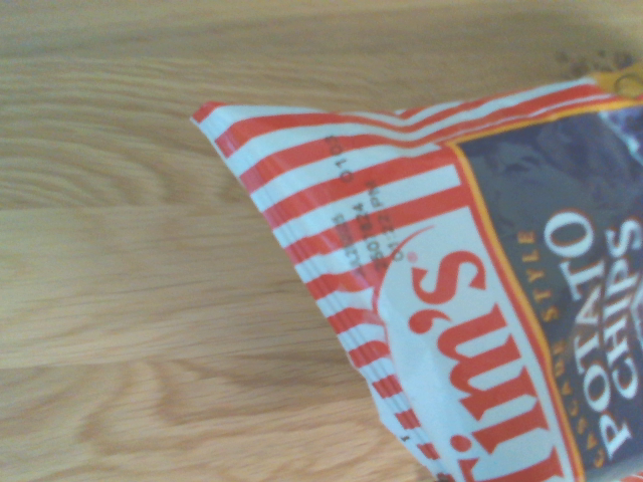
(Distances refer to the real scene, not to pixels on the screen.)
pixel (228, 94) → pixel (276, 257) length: 6.4 centimeters.
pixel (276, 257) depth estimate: 22.1 centimeters.
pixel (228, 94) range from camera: 22.8 centimeters.
